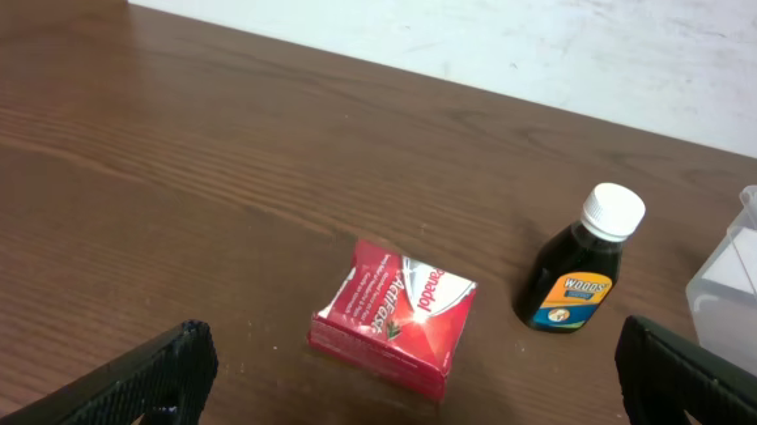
Input: Dragging the white cap at (613, 208) to the right in the image: toward the centre or away from the centre?
[a] away from the centre
[b] toward the centre
Output: [a] away from the centre
Input: Which direction, left or right, do you sweep the small dark bottle at (569, 285) to get it closer to the gripper, as the camera sees it?
[a] right
[b] left
Output: [b] left
